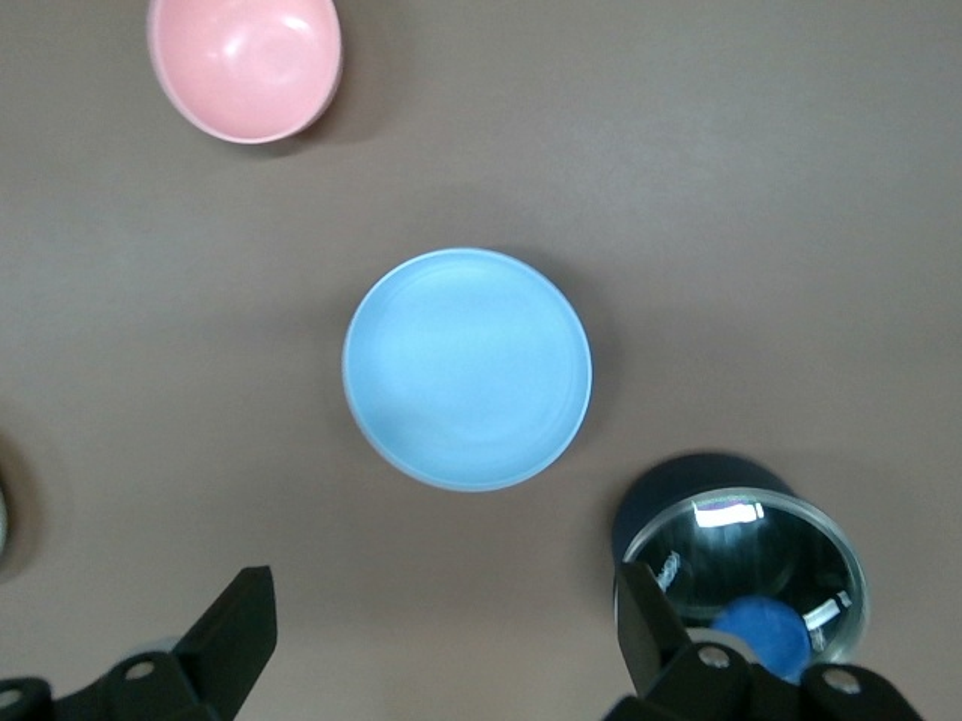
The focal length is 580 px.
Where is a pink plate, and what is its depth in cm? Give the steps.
Location: (248, 68)
Edges: (157, 72), (338, 72)
Apparent span = 338 - 157 = 181 px
Real span ~ 13.0 cm
Distance from the camera = focal length * real span / apparent span = 580 * 13.0 / 181 = 41.7 cm
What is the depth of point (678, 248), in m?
0.444
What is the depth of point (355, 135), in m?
0.456
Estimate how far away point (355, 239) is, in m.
0.475
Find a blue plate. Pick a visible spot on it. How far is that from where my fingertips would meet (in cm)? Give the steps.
Where the fingertips would meet: at (446, 574), depth ~ 16.4 cm
Blue plate: at (469, 356), depth ~ 47.9 cm
Forward = object depth - fingertip depth = 47.9 - 16.4 = 31.5 cm
Right of the fingertips ~ -0.2 cm
Down from the fingertips ~ -6.5 cm
Distance = sqrt(forward**2 + right**2 + down**2) = sqrt(31.5**2 + (-0.2)**2 + (-6.5)**2) = 32.2 cm
